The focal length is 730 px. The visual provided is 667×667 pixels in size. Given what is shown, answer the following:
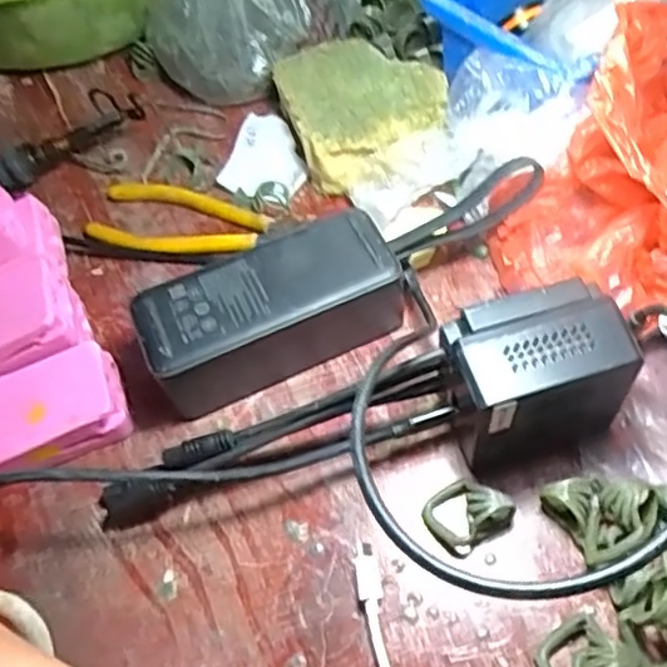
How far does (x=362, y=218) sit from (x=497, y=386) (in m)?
0.13

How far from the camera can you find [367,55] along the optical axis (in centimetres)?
47.9

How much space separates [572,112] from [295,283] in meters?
0.19

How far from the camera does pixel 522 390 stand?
0.30 m

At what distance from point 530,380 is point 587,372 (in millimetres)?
25

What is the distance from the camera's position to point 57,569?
14.23 inches

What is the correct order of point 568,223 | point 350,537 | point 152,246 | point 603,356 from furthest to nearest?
1. point 152,246
2. point 568,223
3. point 350,537
4. point 603,356

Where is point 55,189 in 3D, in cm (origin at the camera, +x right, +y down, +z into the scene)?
(-17.7, -9.5, 49.5)

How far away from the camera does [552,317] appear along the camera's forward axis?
0.31 metres

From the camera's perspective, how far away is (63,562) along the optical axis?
36.1cm

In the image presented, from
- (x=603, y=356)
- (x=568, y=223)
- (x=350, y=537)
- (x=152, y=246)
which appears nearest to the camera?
(x=603, y=356)

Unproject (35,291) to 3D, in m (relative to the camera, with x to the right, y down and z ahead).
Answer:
(-0.146, -0.022, 0.385)

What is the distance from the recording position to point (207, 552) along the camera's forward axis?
35.4 cm

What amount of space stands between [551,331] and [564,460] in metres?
0.08

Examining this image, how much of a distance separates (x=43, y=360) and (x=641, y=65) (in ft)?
1.08

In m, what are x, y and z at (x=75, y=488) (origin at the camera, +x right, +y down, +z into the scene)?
(-0.122, 0.074, 0.378)

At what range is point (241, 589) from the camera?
344mm

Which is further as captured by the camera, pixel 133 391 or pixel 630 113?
pixel 133 391

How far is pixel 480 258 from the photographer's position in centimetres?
42.4

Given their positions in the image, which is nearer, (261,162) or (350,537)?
(350,537)

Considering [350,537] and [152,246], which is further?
[152,246]

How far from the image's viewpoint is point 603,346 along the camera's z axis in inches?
11.84

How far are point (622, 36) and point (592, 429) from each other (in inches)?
7.42
